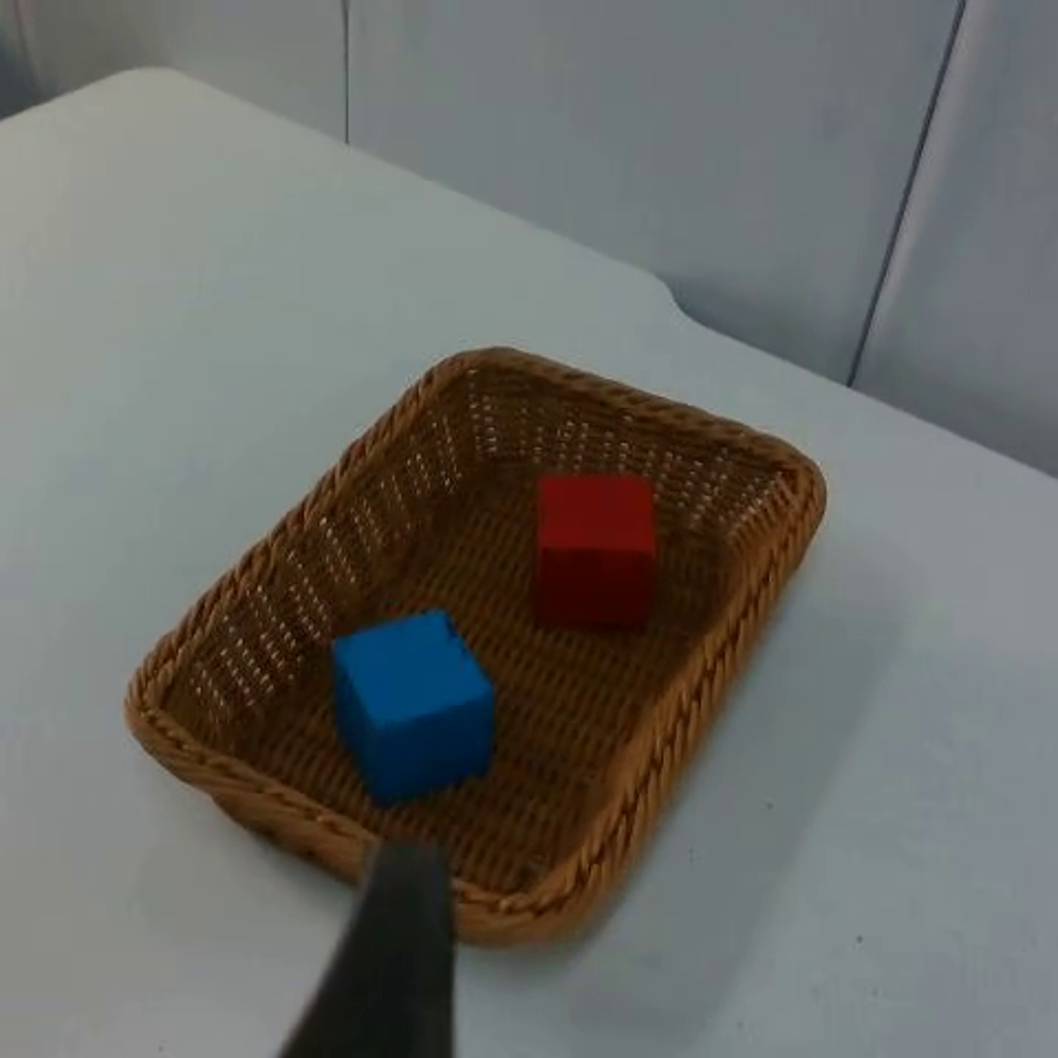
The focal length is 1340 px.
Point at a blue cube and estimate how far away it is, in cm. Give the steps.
Position in the image: (413, 699)
Edges: (387, 624), (441, 785)
Size in the image = √((441 - 387)² + (785 - 624)²) = 170 px
Real size ≈ 6.8 cm
Distance = focal length · real size / size in the image = 1340 · 6.8 / 170 = 53.6 cm
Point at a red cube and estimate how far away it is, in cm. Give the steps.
Position in the image: (596, 563)
Edges: (596, 477), (596, 624)
Size in the image = 624 - 477 = 147 px
Real size ≈ 6.6 cm
Distance = focal length · real size / size in the image = 1340 · 6.6 / 147 = 60.2 cm
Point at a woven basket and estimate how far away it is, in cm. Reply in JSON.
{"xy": [419, 523], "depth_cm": 64.8}
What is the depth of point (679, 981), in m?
0.494
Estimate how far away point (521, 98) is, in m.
0.838
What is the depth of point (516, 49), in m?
0.821
